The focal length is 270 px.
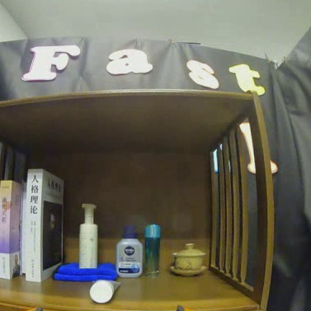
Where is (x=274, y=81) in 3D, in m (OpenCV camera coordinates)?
(0.838, -0.624, 1.721)

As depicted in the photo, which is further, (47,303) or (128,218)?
(128,218)

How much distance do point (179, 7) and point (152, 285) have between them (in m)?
2.719

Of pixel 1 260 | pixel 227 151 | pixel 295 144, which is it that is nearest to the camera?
pixel 1 260

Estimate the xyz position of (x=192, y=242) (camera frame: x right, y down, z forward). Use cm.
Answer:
(10.4, 26.3, 68.3)

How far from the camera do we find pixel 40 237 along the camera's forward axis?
0.477 metres

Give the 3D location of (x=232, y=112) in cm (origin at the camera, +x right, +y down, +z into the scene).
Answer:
(15.1, -10.1, 51.4)

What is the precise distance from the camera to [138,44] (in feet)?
5.969

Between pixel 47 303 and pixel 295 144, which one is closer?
pixel 47 303

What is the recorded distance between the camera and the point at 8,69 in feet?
4.284

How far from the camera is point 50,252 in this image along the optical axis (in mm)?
521

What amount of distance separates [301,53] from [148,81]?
1054 mm

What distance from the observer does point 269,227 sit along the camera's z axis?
35.7cm

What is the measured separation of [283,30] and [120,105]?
2658mm

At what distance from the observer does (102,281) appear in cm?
35.8

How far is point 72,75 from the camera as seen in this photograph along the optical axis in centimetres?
145.4

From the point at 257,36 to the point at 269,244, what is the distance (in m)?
2.745

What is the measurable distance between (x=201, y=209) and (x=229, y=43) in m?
2.436

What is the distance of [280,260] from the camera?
3.643 feet

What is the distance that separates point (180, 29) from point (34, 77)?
1.830 metres

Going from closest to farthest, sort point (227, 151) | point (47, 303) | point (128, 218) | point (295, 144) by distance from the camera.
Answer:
point (47, 303) → point (227, 151) → point (128, 218) → point (295, 144)

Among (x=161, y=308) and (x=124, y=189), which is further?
(x=124, y=189)

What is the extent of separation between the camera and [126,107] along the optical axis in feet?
1.622
